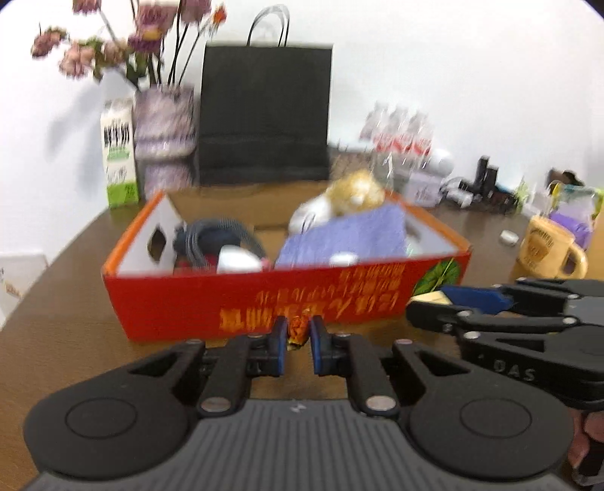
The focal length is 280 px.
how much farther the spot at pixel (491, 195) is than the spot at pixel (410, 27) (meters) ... 0.203
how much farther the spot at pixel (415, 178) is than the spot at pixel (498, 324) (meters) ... 0.486
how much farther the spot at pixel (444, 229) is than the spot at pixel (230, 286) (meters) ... 0.088
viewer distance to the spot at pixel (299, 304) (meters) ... 0.220
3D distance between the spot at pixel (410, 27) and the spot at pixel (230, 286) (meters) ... 0.791
